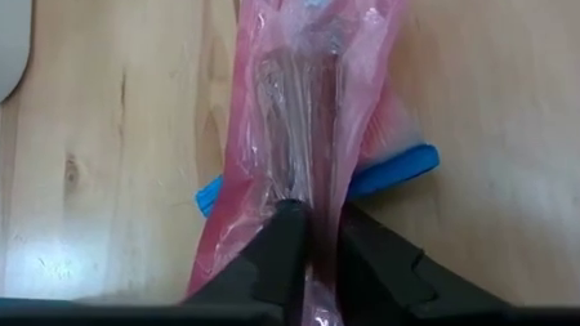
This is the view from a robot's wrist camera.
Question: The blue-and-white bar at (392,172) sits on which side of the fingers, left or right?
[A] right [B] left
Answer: [A] right

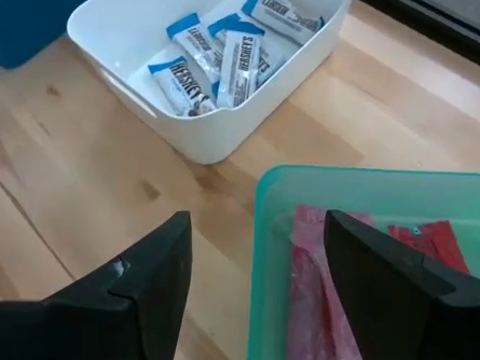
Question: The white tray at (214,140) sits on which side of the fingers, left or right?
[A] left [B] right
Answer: [A] left

